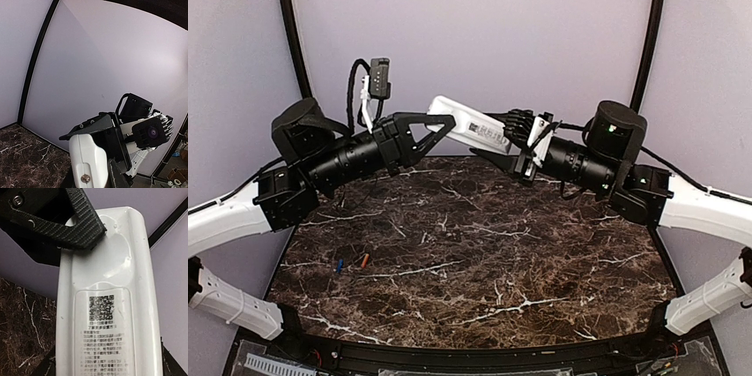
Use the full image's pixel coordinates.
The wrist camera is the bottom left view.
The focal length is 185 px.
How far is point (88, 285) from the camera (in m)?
0.084
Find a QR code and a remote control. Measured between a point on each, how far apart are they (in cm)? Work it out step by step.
QR code: pixel (101, 308), depth ≈ 7.8 cm
Remote control: pixel (120, 265), depth ≈ 8.6 cm
Offset across the image ≈ 2.0 cm
Depth offset = 8.6 − 7.8 = 0.8 cm
Straight-line distance = √(offset across the image² + depth offset²) = √(2.0² + 0.8²) = 2.2 cm
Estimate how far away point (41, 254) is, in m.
0.137
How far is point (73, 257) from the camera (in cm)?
9.3
